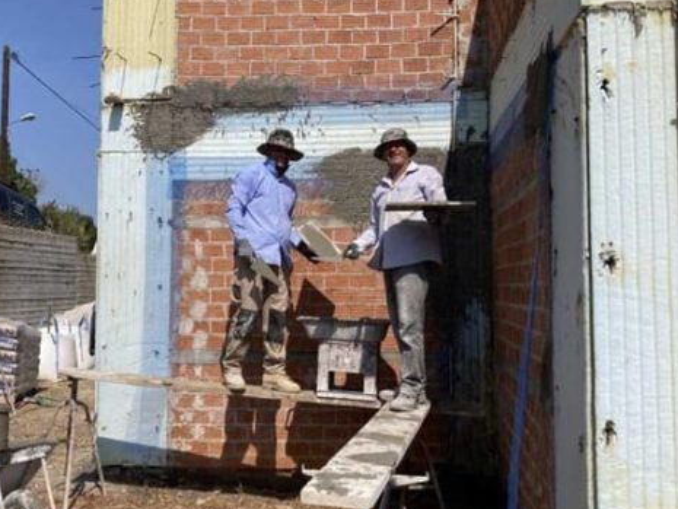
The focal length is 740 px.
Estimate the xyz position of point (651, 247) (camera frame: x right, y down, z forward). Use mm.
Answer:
(1255, -30, 3078)

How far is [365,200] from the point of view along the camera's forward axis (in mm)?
6339

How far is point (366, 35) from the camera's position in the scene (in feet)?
20.9

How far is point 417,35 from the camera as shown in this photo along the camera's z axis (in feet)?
20.8

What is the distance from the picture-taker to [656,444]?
304 centimetres

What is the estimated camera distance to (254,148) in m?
6.43

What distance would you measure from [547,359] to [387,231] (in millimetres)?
1727

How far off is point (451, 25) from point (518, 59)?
1746mm

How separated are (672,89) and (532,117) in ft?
3.69

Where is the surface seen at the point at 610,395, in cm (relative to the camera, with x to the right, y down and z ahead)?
(109, 57, 308)

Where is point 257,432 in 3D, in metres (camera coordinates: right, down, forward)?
(-0.70, 1.52, 6.34)

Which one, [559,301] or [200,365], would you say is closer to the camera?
[559,301]

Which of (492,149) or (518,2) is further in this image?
(492,149)

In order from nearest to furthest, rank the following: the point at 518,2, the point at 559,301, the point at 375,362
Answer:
1. the point at 559,301
2. the point at 518,2
3. the point at 375,362

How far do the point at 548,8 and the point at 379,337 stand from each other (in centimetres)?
267

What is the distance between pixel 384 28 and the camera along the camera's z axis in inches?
251

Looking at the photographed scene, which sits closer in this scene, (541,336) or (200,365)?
(541,336)

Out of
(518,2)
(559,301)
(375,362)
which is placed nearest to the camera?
(559,301)

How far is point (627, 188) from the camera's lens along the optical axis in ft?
10.2

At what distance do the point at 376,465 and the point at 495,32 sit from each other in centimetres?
378

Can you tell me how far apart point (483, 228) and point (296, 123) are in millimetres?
1819

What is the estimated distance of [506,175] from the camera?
5321mm

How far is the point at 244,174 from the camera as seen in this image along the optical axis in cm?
586
